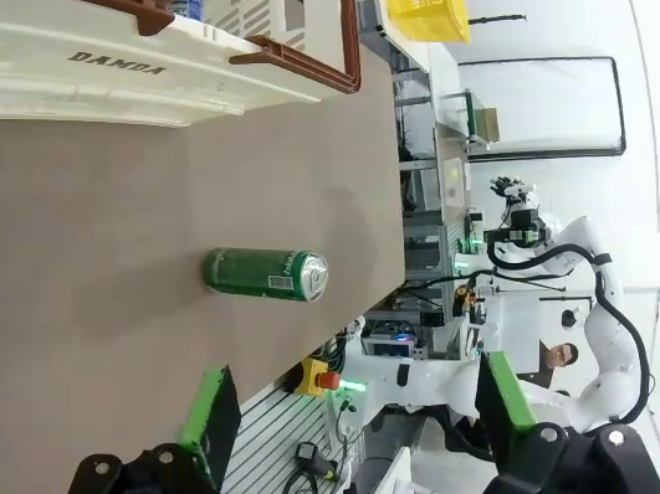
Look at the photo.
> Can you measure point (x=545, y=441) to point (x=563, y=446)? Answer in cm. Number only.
0.5
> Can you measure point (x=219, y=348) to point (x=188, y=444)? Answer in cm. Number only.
42.8
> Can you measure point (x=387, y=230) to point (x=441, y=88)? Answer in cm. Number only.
202.0
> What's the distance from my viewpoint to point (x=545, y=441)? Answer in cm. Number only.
9.5
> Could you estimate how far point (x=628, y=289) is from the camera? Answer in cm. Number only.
359.2
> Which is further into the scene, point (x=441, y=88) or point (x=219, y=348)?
point (x=441, y=88)
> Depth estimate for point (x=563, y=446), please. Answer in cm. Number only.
9.3
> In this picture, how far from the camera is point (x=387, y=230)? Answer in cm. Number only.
107.0
